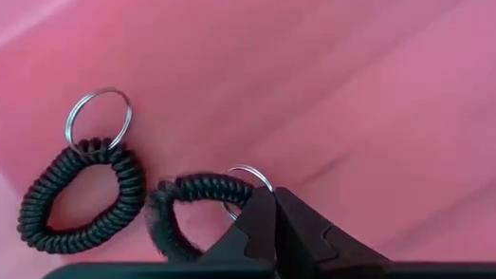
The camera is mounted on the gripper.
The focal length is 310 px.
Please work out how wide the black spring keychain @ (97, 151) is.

about 3.6 centimeters

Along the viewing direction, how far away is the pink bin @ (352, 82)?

about 10.4 centimeters

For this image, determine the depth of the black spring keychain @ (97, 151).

about 11.0 centimeters

